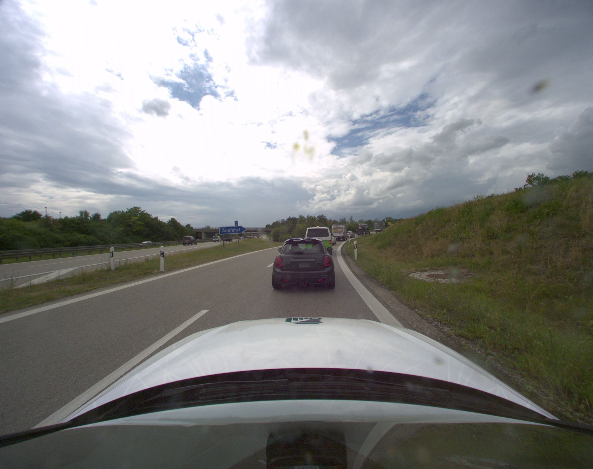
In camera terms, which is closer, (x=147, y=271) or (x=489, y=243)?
(x=489, y=243)

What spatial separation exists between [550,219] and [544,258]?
2.34m

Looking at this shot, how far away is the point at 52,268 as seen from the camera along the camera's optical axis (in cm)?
1200

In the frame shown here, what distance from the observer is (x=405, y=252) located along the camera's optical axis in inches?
550

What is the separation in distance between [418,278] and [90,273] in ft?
40.3

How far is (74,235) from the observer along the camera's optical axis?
47.0 metres

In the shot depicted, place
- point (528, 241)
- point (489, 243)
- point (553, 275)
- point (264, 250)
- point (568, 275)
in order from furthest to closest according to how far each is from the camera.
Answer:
point (264, 250) → point (489, 243) → point (528, 241) → point (553, 275) → point (568, 275)

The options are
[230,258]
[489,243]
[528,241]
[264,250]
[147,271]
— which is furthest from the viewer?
[264,250]

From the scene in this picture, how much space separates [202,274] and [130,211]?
79.8 m

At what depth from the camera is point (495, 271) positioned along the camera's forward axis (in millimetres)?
6721

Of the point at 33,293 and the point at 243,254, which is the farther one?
the point at 243,254

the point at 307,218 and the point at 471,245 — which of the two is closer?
the point at 471,245

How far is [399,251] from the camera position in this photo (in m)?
15.2

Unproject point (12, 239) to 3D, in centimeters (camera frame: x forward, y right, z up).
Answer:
(3369, -4373, -97)

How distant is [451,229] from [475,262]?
206 inches

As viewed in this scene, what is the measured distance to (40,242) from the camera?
38.2m

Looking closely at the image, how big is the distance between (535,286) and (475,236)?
4605 mm

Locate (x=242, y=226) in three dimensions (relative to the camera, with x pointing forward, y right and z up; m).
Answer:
(28.55, -7.45, 0.82)

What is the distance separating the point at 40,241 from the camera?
38429mm

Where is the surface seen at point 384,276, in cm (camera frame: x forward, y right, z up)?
(724, 274, -140)

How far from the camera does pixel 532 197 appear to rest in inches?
352

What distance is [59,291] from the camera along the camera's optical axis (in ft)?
19.6

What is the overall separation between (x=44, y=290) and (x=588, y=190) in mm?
17068
